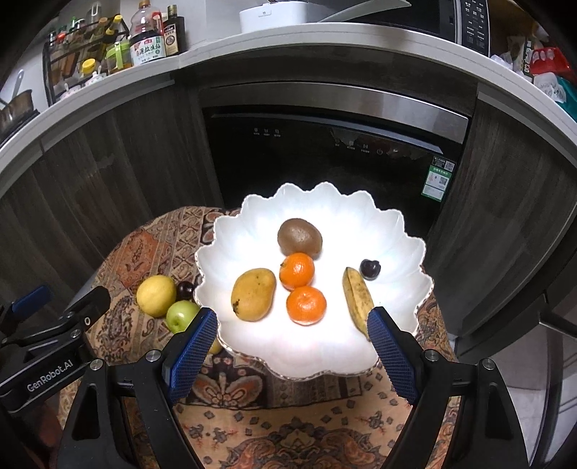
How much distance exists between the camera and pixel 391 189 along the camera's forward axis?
0.397 m

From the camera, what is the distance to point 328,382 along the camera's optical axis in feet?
0.692

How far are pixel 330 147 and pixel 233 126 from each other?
24.1 centimetres

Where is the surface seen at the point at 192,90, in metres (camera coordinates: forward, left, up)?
(0.427, 0.258, 0.411)

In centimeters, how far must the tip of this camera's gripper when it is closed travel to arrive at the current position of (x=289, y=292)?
15.9

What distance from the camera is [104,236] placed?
0.385 meters

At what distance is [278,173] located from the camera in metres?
0.510

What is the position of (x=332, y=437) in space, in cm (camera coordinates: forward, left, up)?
(16.6, -4.2, -19.7)

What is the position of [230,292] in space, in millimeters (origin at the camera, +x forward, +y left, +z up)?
(267, 77, -55)

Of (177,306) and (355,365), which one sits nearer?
(355,365)

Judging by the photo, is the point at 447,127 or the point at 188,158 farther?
the point at 188,158

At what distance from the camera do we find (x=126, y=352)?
22.4 cm

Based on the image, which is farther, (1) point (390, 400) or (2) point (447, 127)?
(2) point (447, 127)

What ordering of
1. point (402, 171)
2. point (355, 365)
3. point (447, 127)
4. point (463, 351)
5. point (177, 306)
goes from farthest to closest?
1. point (463, 351)
2. point (402, 171)
3. point (447, 127)
4. point (177, 306)
5. point (355, 365)

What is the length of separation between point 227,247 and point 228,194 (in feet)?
1.332

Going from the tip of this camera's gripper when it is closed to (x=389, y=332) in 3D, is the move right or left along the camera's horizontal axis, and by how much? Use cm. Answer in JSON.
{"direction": "right", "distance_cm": 4.2}

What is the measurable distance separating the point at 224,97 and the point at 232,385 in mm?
551

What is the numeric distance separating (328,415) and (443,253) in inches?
16.62

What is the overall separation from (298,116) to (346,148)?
0.114m

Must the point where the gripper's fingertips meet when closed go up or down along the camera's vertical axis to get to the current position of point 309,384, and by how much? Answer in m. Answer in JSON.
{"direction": "down", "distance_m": 0.114}

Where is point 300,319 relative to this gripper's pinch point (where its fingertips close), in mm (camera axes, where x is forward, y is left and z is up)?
(110, -9, -43)

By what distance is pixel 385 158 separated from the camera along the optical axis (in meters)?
0.359

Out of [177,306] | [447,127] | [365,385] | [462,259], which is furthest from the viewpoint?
[462,259]

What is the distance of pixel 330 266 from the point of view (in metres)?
0.312

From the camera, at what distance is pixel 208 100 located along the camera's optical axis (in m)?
0.434

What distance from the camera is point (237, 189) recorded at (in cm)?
61.9

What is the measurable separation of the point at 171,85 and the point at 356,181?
51.5cm
